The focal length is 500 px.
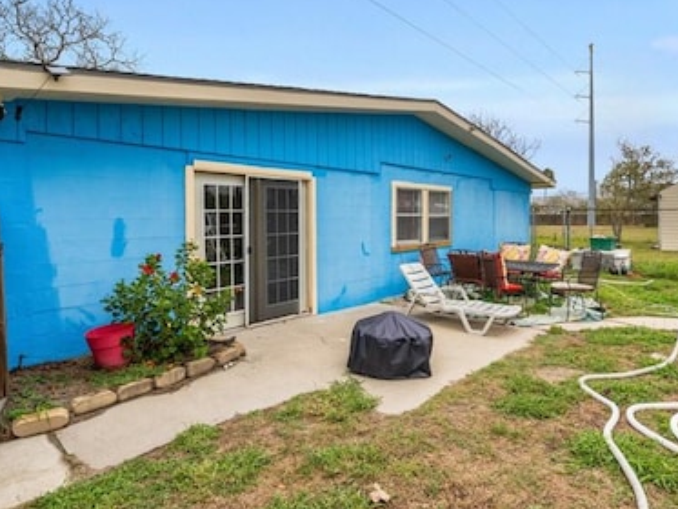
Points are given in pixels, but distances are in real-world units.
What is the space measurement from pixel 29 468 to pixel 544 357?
431 cm

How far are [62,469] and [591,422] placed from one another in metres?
3.38

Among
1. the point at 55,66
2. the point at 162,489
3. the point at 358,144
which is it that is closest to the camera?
the point at 162,489

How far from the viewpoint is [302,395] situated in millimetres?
4150

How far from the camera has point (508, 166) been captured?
11.4 meters

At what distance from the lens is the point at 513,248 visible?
32.1ft

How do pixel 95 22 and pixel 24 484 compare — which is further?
pixel 95 22

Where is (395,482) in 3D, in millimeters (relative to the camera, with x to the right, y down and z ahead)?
(323, 1221, 2721)

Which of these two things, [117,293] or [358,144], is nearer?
[117,293]

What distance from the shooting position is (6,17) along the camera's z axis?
56.9 ft

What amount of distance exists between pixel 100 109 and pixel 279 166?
2149 mm

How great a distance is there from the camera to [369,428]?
11.4 feet

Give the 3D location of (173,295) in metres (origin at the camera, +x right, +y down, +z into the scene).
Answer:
(-1.44, 0.35, 4.70)

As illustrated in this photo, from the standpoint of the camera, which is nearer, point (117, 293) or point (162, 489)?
point (162, 489)

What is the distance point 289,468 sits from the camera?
9.78 feet

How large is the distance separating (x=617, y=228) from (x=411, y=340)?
19.6m

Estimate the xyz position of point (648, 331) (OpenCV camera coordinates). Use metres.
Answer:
(3.89, 0.97, 5.84)

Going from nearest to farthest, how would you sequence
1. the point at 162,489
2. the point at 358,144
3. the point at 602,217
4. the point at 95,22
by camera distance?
the point at 162,489
the point at 358,144
the point at 95,22
the point at 602,217

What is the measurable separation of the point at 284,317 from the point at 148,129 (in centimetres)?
287

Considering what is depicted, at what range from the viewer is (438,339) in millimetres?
5818

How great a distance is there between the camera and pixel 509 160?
10.9 meters

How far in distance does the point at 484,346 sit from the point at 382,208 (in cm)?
338

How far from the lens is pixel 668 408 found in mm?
3485
